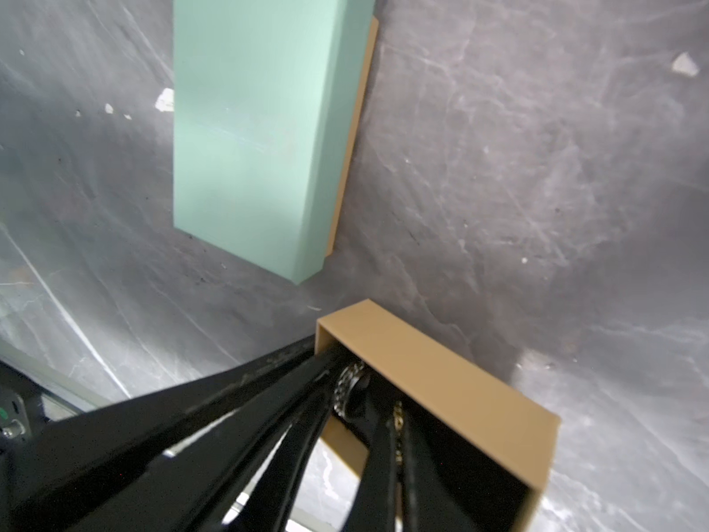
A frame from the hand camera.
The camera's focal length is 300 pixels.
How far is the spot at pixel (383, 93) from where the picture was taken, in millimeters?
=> 97 millimeters
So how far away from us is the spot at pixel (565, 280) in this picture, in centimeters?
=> 9.1 centimeters
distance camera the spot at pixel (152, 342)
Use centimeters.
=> 19.1 centimeters
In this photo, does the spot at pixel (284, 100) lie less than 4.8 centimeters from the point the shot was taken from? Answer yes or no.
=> no
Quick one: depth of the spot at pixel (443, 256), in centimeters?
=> 10.5 centimeters
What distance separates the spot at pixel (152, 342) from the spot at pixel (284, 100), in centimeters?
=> 16.8 centimeters
